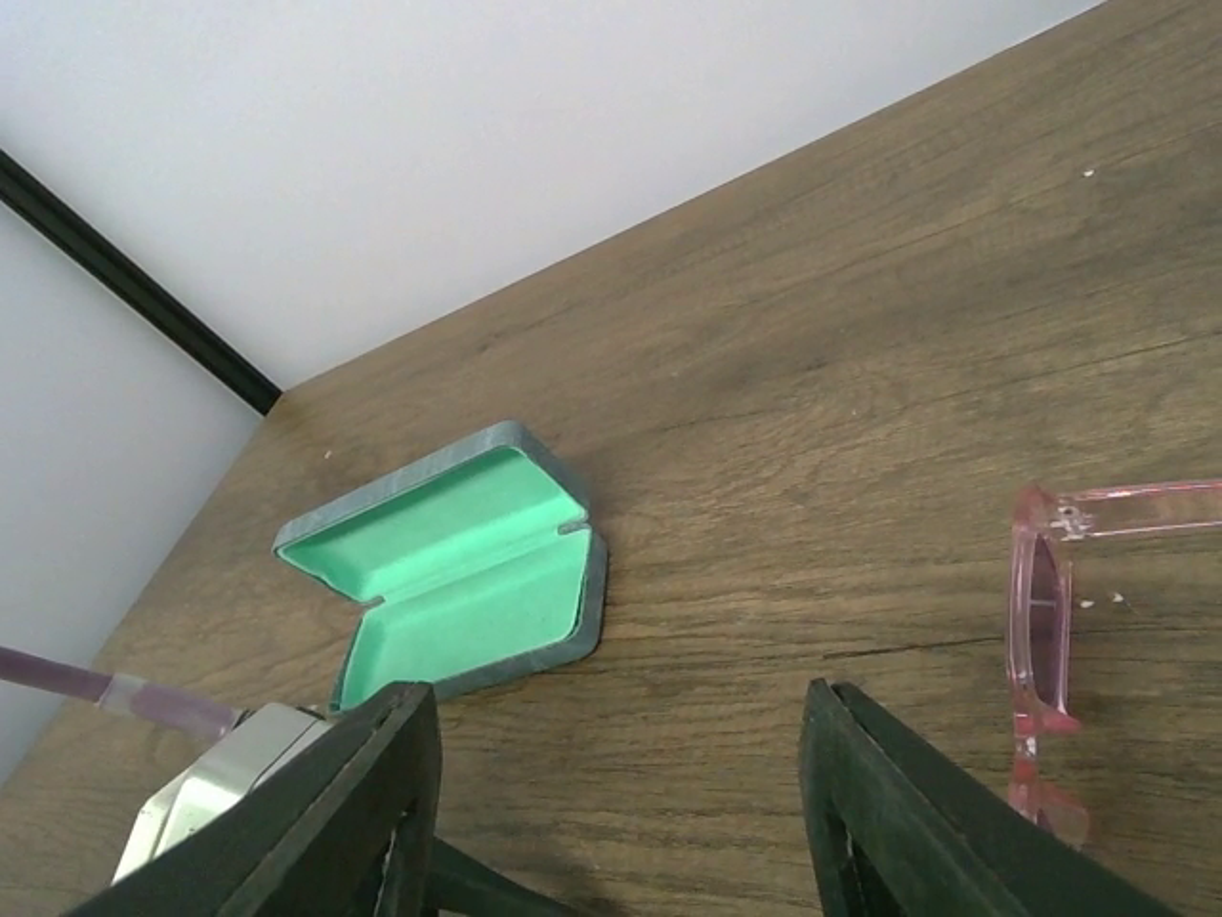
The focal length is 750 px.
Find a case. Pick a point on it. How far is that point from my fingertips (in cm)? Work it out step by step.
Where the fingertips would meet: at (619, 727), depth ≈ 9.5 cm
Case: at (472, 554), depth ≈ 39.1 cm
Forward = object depth - fingertip depth = 39.1 - 9.5 = 29.6 cm
Right of the fingertips ≈ -7.2 cm
Down from the fingertips ≈ 1.6 cm
Straight-line distance = sqrt(forward^2 + right^2 + down^2) = sqrt(29.6^2 + (-7.2)^2 + 1.6^2) = 30.5 cm
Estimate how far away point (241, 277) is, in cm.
80.0
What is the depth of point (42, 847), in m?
0.499
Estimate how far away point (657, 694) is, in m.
0.292
